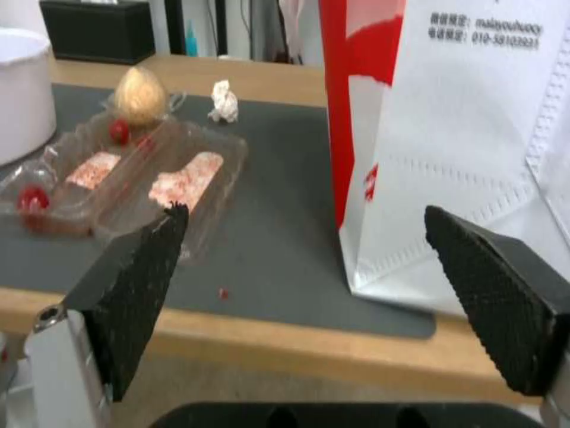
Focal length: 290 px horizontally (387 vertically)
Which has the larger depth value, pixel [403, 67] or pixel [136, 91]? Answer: pixel [136, 91]
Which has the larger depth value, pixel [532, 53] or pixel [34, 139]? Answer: pixel [34, 139]
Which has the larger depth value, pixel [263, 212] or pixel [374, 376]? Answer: pixel [263, 212]
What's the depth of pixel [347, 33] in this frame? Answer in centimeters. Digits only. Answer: 21.5
